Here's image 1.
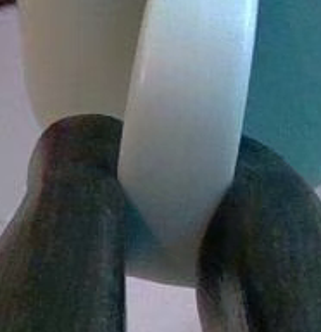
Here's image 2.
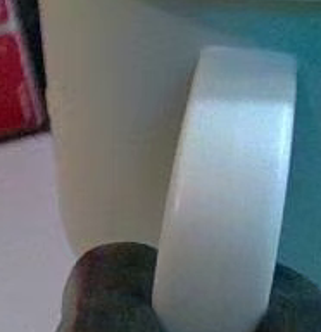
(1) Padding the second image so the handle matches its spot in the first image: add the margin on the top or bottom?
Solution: bottom
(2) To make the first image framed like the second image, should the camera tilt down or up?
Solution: up
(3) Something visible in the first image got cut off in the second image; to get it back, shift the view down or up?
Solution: down
